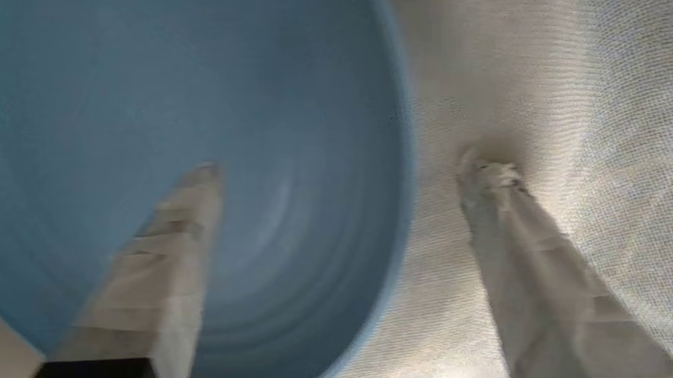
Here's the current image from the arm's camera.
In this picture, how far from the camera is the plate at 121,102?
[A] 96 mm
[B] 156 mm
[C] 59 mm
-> [B] 156 mm
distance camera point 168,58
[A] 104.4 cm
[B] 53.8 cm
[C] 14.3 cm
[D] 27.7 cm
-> [C] 14.3 cm
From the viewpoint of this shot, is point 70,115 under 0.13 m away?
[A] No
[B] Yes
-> [A] No
